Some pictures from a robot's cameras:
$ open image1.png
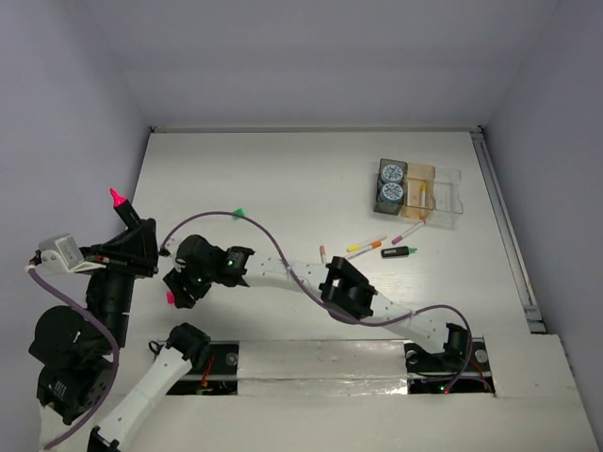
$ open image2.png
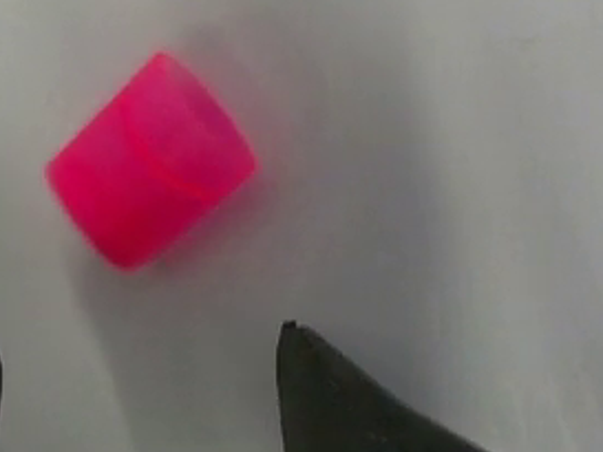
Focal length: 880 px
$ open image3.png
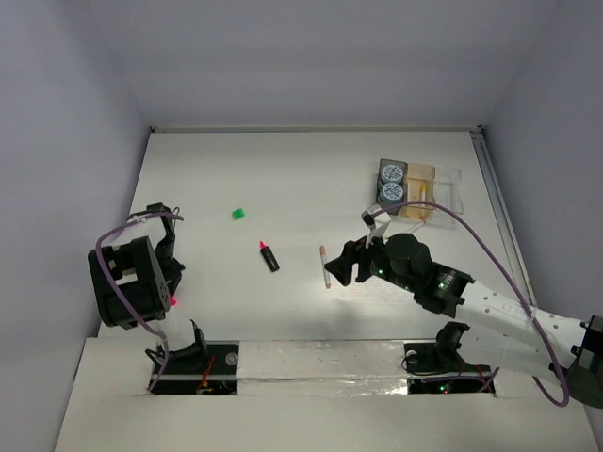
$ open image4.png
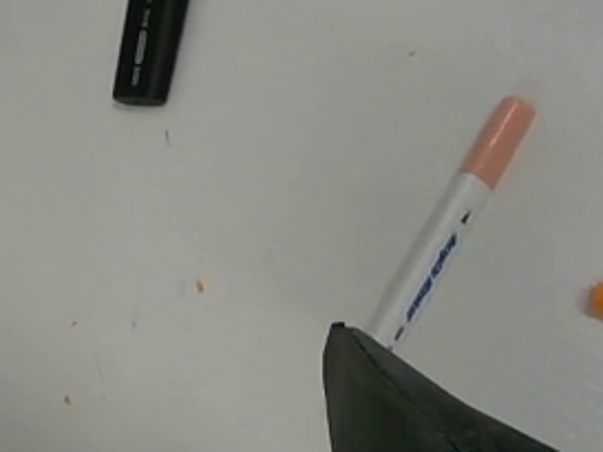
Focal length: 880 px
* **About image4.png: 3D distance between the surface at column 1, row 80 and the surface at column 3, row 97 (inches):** 0.4
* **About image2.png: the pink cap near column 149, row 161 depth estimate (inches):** 5.6
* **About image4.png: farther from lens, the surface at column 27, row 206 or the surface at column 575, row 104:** surface at column 27, row 206
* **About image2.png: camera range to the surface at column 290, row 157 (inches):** 5.9
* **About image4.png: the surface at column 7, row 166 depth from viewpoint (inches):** 14.5
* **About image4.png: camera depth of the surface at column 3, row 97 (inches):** 14.9
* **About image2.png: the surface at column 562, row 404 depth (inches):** 5.5
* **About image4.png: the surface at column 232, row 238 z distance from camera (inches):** 13.0
